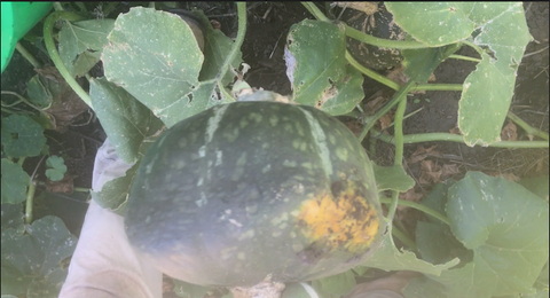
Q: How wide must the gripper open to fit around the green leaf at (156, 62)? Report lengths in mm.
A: approximately 123 mm
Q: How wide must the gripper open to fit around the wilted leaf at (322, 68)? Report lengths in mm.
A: approximately 67 mm
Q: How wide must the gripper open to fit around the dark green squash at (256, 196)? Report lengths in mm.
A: approximately 203 mm
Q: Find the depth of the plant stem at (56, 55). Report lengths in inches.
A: approximately 27.7 in
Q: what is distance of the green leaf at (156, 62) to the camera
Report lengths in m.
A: approximately 0.625 m
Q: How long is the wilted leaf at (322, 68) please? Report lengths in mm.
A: approximately 114 mm
